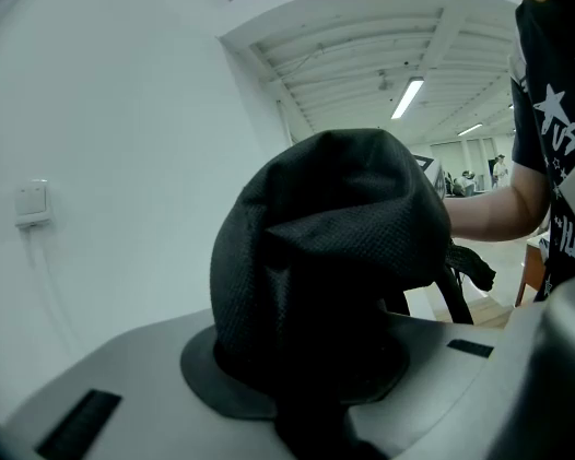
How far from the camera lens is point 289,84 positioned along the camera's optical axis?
163.2 centimetres

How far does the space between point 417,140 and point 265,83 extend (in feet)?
14.238

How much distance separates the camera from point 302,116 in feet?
7.937

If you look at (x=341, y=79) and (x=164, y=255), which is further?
(x=341, y=79)

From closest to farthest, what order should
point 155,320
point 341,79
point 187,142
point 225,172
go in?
point 155,320, point 187,142, point 225,172, point 341,79

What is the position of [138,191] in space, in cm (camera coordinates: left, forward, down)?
(43.5, 37.6, -10.6)

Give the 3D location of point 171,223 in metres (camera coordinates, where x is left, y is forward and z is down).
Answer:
(0.381, 0.475, -0.018)

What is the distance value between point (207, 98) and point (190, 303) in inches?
37.07

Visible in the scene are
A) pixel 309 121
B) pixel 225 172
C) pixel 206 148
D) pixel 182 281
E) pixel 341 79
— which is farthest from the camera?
pixel 309 121

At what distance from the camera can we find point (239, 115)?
3.074 ft

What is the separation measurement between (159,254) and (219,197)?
370 millimetres

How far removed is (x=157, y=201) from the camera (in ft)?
1.430

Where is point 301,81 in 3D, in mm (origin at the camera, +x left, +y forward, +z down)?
(-168, 1581, -1822)

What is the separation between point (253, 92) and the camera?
1.146m

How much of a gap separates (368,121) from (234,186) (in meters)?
3.181

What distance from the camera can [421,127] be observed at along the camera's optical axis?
2655 mm

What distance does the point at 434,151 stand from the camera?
128.43 inches

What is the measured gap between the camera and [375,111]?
2.285 meters

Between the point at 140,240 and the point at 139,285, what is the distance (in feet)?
0.406

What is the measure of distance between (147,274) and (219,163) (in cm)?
57.7

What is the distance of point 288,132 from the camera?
5.916 feet

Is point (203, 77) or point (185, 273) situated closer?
point (185, 273)

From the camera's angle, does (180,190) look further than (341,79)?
No
